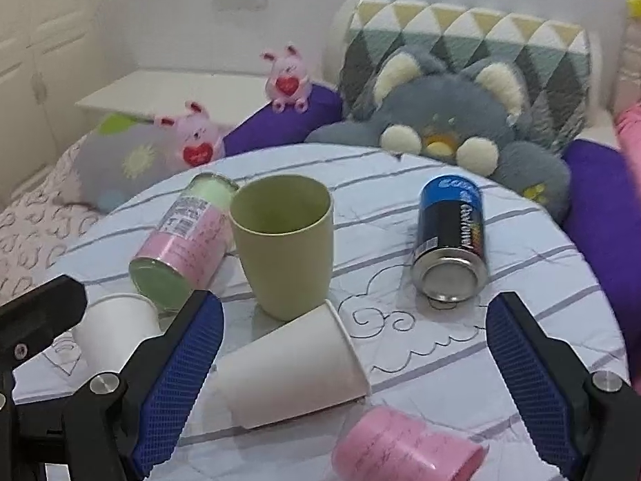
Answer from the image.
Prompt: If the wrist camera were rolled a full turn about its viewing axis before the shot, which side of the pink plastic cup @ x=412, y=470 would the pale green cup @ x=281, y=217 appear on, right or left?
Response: left

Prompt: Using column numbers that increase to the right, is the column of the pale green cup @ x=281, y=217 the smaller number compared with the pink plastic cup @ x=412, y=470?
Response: yes

